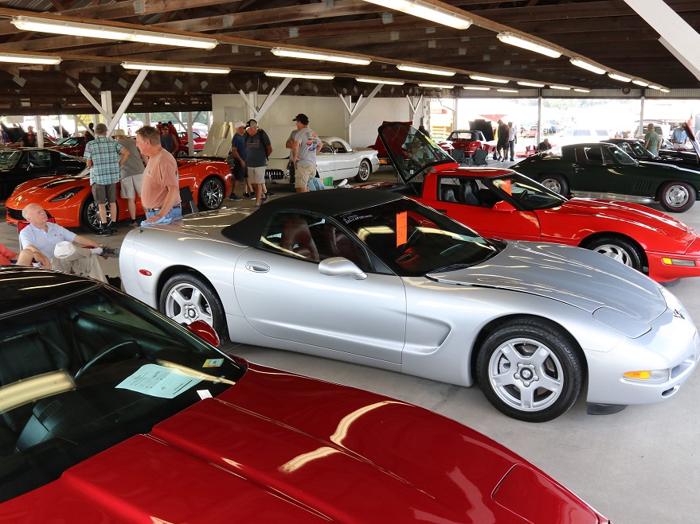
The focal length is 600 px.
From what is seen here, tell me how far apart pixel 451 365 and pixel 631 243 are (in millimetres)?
3575

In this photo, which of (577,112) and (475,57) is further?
(577,112)

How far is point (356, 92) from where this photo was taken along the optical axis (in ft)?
81.1

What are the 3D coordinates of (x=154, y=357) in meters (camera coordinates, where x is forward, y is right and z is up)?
(2.61, -0.83, -0.41)

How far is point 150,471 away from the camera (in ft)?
6.27

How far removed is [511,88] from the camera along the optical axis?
27.8 meters

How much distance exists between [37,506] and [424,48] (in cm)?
1170

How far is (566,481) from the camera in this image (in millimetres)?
3238

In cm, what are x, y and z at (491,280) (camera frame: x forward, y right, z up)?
(403, 95, -12)

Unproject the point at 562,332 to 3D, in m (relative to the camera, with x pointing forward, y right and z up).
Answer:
(3.64, 1.29, -0.43)

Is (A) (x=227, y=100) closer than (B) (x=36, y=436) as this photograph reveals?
No

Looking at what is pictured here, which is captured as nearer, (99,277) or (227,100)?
(99,277)

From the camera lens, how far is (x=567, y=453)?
3.50 m

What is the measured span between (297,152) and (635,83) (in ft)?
71.2

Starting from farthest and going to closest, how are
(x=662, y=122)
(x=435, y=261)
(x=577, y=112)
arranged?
1. (x=577, y=112)
2. (x=662, y=122)
3. (x=435, y=261)

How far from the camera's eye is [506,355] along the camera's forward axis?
12.6ft

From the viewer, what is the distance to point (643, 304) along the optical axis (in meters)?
3.96

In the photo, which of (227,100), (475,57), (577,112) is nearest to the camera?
(475,57)

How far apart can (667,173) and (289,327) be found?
1021 centimetres

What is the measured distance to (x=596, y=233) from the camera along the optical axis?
658 centimetres

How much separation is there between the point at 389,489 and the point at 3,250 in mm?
4602

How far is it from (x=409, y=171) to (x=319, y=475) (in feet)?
21.7

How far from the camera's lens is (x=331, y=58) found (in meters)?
11.7
